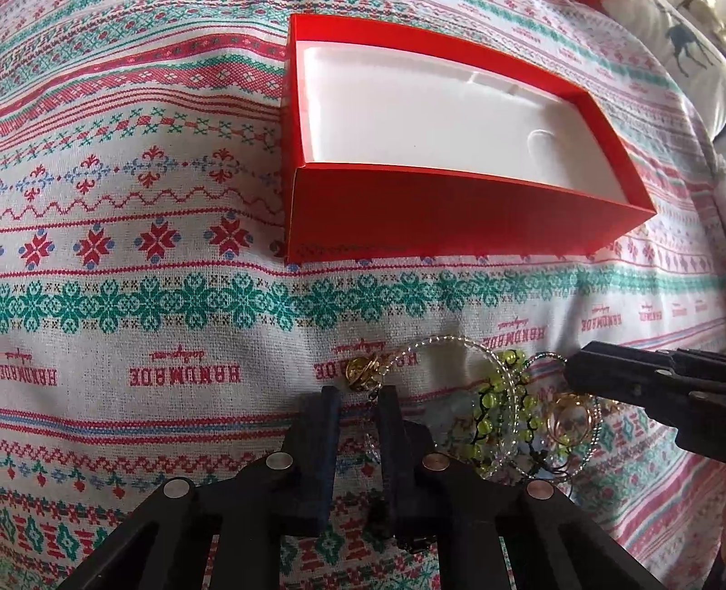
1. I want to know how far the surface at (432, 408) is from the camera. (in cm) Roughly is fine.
13 centimetres.
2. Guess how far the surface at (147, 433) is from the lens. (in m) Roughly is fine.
0.09 metres.
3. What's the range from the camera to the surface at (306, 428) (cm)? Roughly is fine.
9 centimetres.
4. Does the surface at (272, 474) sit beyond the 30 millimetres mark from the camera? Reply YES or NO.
YES.
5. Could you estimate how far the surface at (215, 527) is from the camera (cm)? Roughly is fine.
6 centimetres.
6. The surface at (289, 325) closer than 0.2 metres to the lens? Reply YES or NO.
YES.
